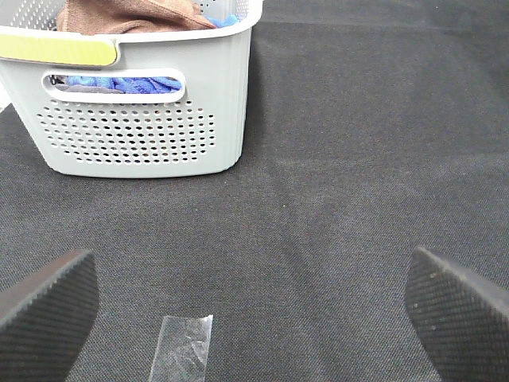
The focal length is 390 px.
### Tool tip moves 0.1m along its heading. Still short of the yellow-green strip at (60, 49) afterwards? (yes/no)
yes

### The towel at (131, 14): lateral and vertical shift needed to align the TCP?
0.137m left, 0.082m up

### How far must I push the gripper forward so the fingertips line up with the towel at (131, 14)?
about 0.402m

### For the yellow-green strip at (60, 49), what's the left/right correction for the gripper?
0.134m left

